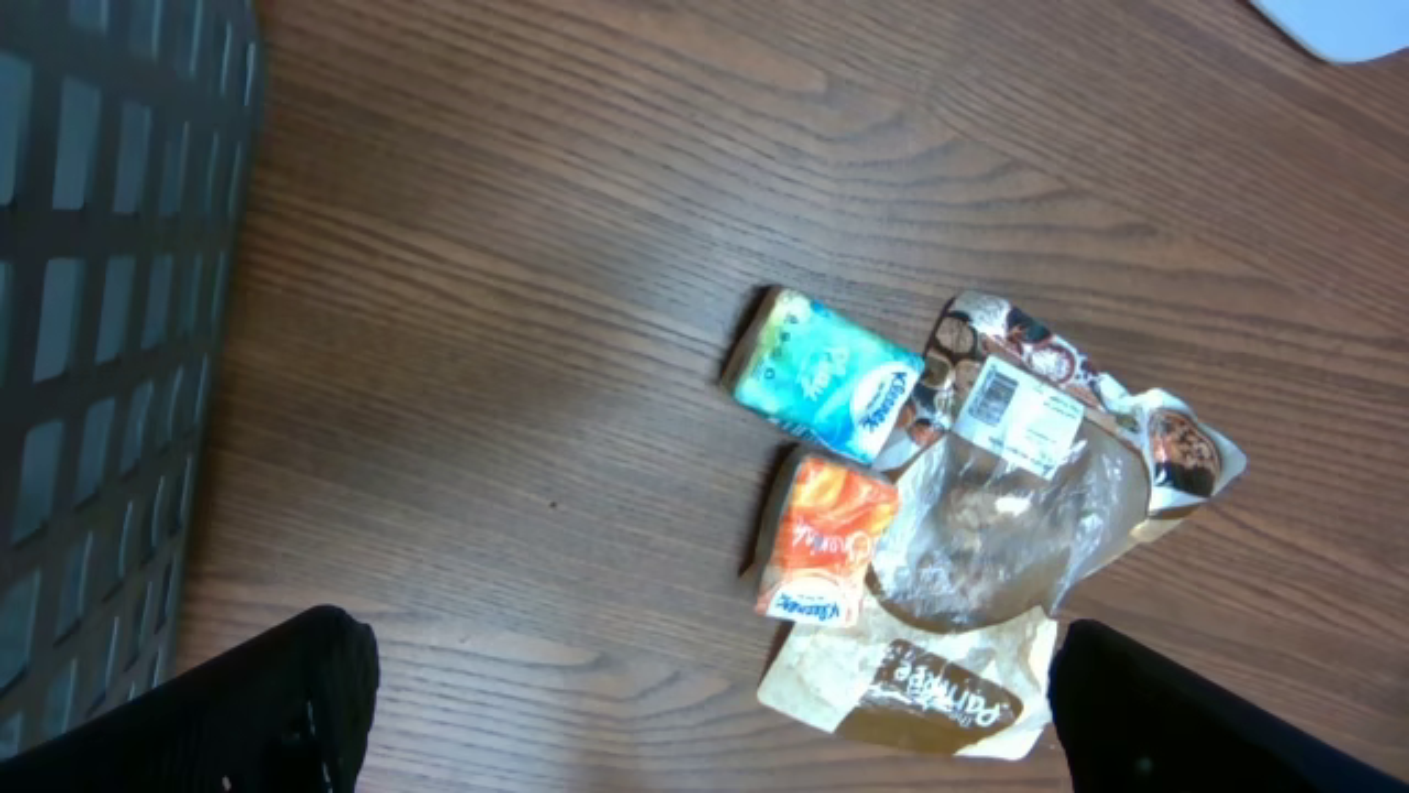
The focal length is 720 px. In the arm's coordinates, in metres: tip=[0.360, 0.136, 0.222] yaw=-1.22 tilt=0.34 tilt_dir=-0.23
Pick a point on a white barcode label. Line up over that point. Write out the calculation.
White barcode label: at (1020, 419)
Where the gripper would land: (605, 386)
Gap right in the picture: about 0.185 m
Gap up in the picture: about -0.013 m
Picture right, in the arm's axes = (cos(yaw), sin(yaw)) = (cos(-1.22), sin(-1.22)) = (0.344, -0.939)
Picture up, in the arm's axes = (-sin(yaw), cos(yaw)) = (0.939, 0.344)
Move = gap right * picture right + gap up * picture up = 0.185 * (0.344, -0.939) + (-0.013) * (0.939, 0.344) = (0.051, -0.178) m
Goal = tip + move = (0.360, 0.136) + (0.051, -0.178) = (0.411, -0.042) m
Distance to move = sqrt(0.051^2 + (-0.178)^2) = 0.185 m
Lined up already (within 0.02 m)? 0.185 >= 0.02, so no
